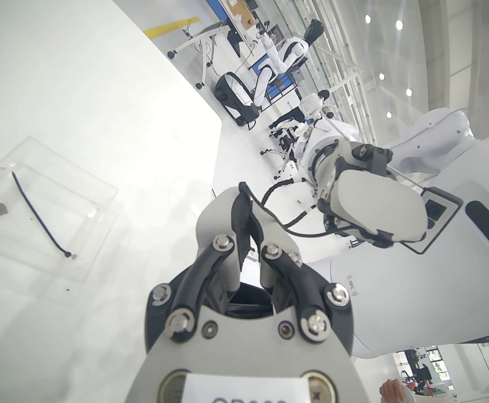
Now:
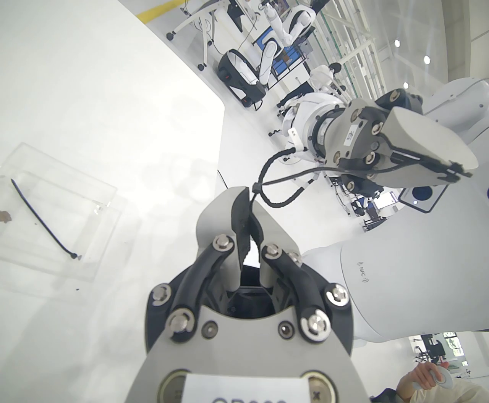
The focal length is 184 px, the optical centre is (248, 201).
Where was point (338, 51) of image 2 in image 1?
[327, 81]
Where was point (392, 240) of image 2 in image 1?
[379, 255]
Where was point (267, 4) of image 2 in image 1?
[264, 33]
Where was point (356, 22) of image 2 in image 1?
[345, 55]
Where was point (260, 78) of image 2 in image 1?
[254, 100]
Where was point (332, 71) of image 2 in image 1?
[322, 99]
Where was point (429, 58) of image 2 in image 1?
[411, 90]
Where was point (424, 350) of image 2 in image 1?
[410, 374]
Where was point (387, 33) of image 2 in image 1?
[373, 67]
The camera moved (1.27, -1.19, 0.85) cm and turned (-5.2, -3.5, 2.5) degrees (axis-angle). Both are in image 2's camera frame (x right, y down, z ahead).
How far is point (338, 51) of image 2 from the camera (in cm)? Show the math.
Match in image 1: (327, 81)
Lens distortion: too large to triangulate
Estimated depth ~ 482.2 cm
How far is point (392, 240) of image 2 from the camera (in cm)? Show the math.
Match in image 1: (379, 255)
Lens distortion: small
Corrected for the turn = (379, 255) rotated by (5.2, 3.5, -2.5) degrees = (396, 233)
Disparity in y = 233 - 240 = -7 px, too small to triangulate
Estimated depth ~ 33.1 cm
